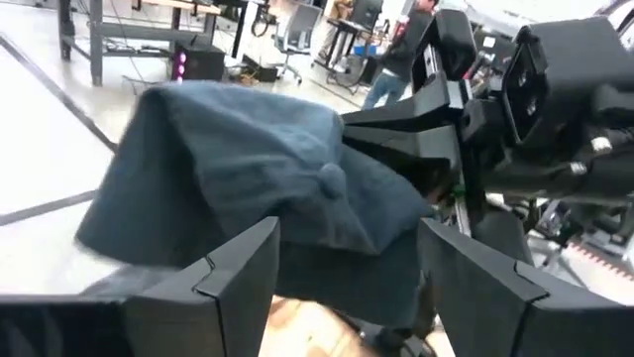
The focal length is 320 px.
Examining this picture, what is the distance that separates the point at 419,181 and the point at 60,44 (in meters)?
3.951

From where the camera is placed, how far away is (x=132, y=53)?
308.5 centimetres

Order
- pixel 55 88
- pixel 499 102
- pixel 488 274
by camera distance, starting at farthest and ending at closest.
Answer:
pixel 55 88
pixel 499 102
pixel 488 274

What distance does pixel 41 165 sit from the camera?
75.55 inches

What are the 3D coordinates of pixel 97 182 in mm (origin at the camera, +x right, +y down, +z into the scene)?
(-1369, 12, 1964)

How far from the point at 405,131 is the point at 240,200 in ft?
0.378

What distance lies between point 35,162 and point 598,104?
8.435ft

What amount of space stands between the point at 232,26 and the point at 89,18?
1728 millimetres

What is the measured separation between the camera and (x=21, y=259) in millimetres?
1433

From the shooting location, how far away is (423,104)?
0.201m

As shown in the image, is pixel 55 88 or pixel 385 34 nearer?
pixel 55 88

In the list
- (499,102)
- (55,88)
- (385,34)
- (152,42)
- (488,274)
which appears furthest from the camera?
(385,34)

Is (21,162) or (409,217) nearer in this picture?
(409,217)

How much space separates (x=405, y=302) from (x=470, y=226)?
5.5 centimetres

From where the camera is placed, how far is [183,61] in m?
3.161

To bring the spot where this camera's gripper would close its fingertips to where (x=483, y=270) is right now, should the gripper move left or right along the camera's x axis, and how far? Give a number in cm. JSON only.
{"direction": "right", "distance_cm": 2.6}

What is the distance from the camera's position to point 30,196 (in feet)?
5.636

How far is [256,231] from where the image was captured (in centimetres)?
9.2

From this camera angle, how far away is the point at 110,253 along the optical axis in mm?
144

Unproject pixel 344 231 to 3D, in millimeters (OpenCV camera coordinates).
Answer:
(12, 25, 157)

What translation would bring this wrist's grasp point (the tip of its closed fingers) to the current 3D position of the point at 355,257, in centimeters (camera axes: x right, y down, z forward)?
(0.9, 2.2, 6.2)

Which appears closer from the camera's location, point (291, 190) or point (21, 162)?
point (291, 190)

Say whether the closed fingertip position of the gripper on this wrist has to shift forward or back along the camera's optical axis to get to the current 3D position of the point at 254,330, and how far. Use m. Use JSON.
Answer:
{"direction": "back", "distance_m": 0.029}

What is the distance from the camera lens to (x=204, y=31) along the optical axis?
11.331 ft

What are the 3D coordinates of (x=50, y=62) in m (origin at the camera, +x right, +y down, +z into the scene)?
(-2.461, -1.079, 2.900)

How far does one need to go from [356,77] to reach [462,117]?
15.834 ft

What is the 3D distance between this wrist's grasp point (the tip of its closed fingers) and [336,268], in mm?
69
